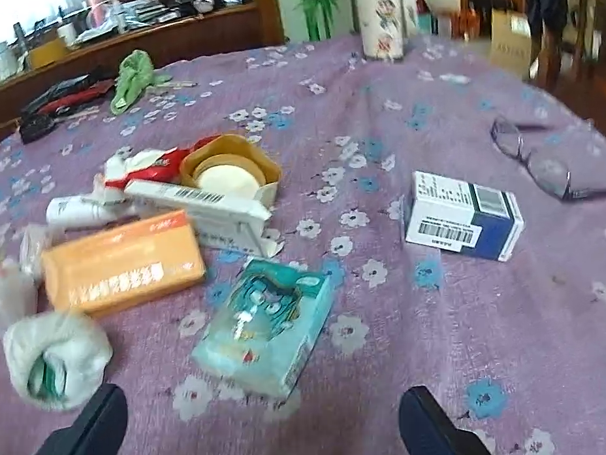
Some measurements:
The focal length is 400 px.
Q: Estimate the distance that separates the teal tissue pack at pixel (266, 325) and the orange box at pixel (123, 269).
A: 10.3 cm.
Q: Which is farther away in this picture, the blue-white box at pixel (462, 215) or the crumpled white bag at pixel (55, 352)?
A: The blue-white box.
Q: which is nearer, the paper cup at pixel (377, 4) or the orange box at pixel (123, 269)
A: The orange box.
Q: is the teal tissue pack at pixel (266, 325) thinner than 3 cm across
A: No.
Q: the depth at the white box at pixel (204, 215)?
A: 26.1 cm.
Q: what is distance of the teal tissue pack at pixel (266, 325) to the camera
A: 21.0 cm.
